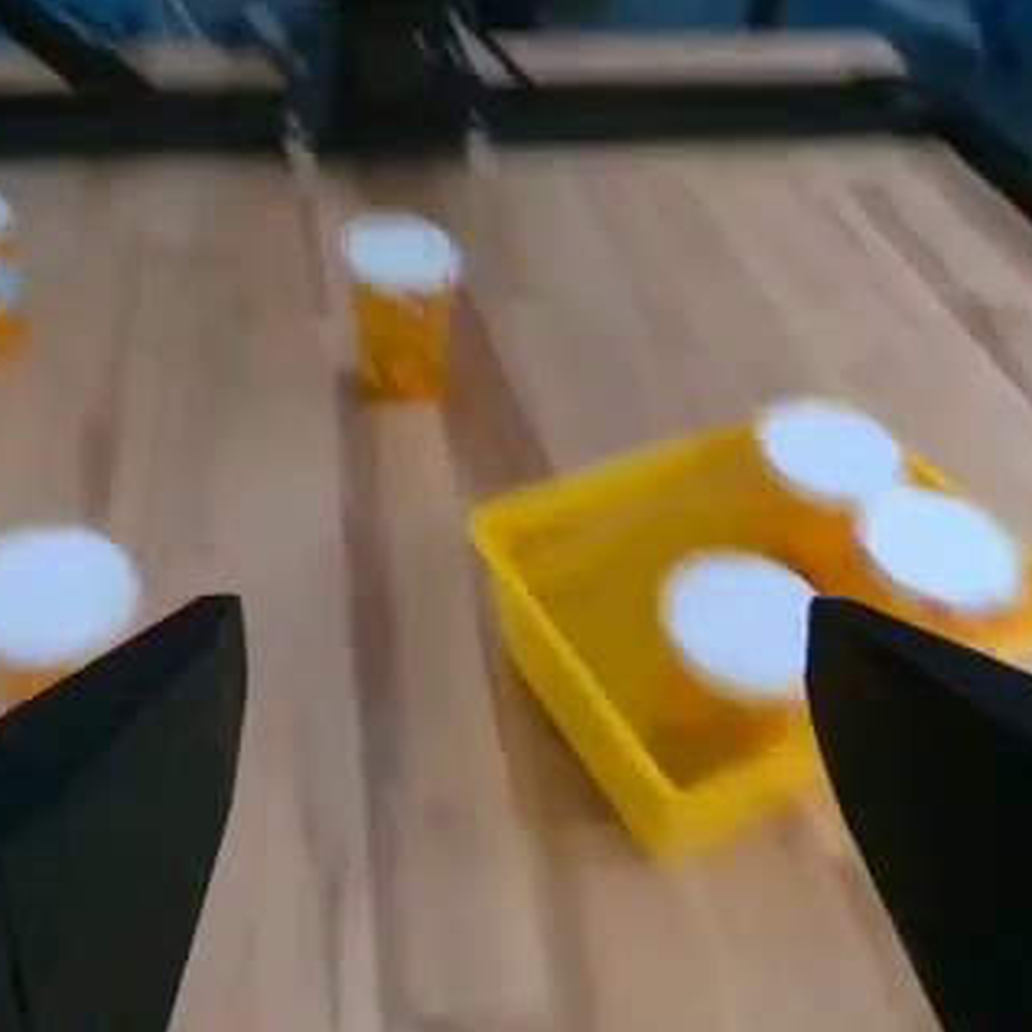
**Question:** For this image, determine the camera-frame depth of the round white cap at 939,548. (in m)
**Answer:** Roughly 0.299 m.

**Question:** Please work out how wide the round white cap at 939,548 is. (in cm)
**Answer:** The round white cap at 939,548: about 4.5 cm.

